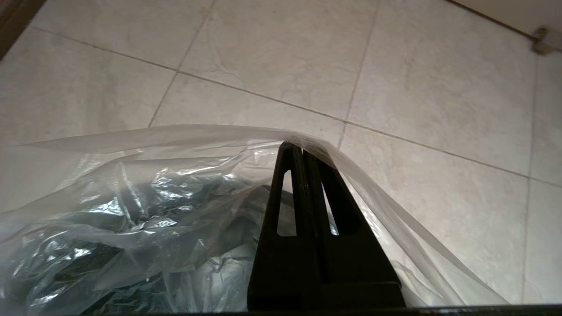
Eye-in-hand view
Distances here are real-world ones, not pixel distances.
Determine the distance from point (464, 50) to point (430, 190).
0.295 meters.
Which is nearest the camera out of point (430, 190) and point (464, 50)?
Point (430, 190).
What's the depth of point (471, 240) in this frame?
0.430 meters.
